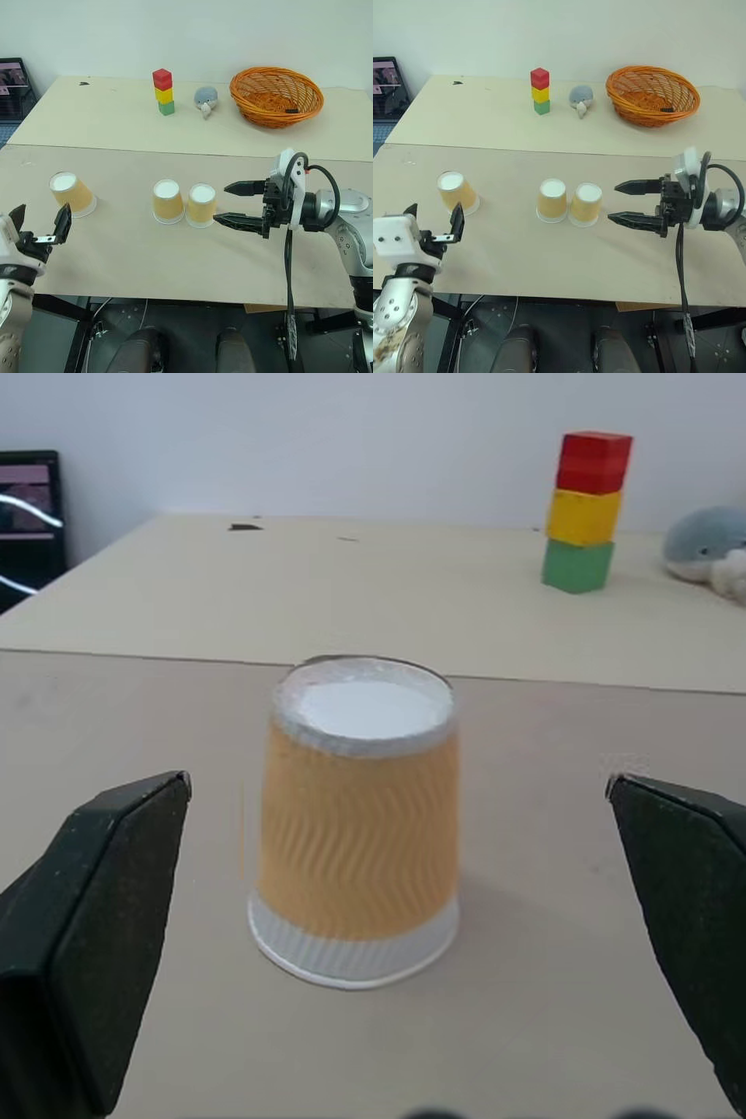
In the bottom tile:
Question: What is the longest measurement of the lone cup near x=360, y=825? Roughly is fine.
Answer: Maybe 4 inches.

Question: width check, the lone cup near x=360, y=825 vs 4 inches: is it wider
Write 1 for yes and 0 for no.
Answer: 0

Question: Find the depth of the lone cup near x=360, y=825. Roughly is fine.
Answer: I'd say 7 inches.

